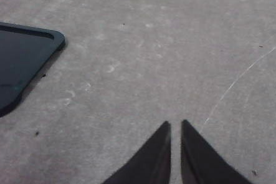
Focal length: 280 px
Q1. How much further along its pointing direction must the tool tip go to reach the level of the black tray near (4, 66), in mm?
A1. about 186 mm

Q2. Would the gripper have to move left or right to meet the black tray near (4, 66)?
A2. left

